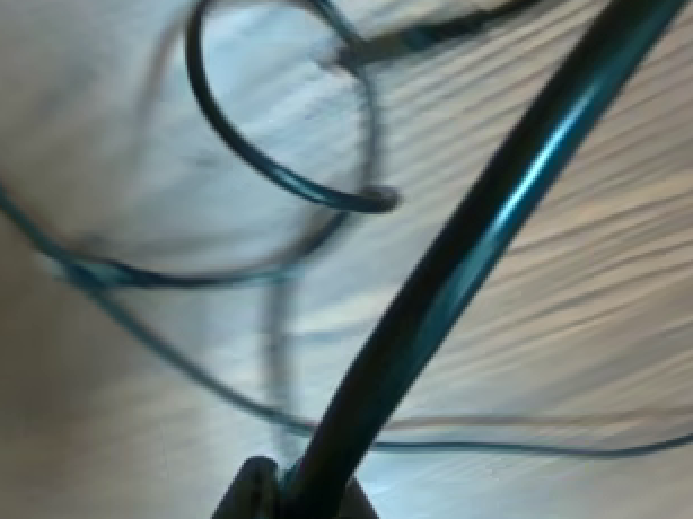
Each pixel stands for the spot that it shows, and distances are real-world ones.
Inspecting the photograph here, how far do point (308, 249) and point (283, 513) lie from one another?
0.708 ft

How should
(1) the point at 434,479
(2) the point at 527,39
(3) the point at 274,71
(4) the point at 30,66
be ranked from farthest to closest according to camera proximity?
(1) the point at 434,479 > (2) the point at 527,39 > (3) the point at 274,71 > (4) the point at 30,66

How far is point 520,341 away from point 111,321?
17.3cm

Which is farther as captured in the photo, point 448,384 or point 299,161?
point 448,384

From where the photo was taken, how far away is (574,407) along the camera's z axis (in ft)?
1.114

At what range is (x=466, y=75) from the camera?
0.985 feet

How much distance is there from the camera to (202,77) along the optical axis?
10.72 inches

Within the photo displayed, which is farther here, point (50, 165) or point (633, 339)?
point (633, 339)

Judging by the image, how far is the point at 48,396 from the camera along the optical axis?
27.6 cm

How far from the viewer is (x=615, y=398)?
345 mm

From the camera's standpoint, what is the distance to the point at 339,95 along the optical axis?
287mm

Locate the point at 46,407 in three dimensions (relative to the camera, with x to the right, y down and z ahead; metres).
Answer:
(-0.116, 0.057, 0.277)

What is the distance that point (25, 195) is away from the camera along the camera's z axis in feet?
0.860

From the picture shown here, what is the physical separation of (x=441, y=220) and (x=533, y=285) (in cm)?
5.3

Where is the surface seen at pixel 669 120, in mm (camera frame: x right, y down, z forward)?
(142, -61, 328)

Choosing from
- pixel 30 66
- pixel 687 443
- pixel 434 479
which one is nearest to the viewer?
pixel 30 66

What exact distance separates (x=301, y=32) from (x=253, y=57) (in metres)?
0.021

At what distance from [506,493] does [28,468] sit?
0.673 ft

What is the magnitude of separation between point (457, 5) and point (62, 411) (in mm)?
223

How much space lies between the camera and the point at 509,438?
0.333m

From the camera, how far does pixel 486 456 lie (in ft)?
1.087

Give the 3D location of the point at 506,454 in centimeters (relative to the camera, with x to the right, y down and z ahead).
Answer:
(7.1, 8.7, 33.4)

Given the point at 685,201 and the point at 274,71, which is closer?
the point at 274,71
